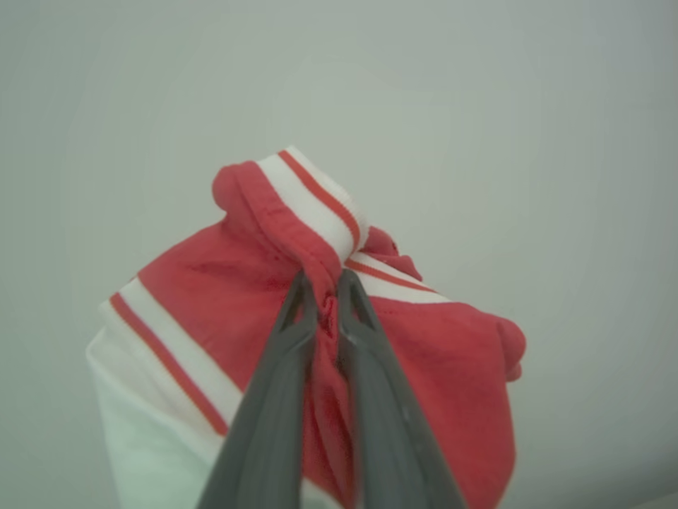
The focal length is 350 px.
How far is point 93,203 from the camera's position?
16.03 inches

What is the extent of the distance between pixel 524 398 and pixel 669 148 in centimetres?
42.1

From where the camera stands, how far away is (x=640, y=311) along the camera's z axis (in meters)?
0.531

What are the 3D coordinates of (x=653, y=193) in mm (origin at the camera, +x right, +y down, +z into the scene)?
(458, -89, 515)

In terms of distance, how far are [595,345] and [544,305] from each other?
0.112m

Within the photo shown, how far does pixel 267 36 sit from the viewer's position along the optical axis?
417 millimetres

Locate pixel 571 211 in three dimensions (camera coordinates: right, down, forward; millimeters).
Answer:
(326, -60, 500)

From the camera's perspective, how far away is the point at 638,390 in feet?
1.786

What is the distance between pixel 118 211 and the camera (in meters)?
0.413

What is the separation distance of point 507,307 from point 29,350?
670 millimetres

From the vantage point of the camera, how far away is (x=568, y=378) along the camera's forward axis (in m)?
0.525

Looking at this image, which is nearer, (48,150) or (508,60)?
(48,150)

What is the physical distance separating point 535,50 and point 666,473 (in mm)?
720

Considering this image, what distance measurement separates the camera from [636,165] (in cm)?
50.8

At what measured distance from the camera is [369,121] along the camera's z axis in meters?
0.447

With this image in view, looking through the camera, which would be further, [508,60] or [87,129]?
[508,60]
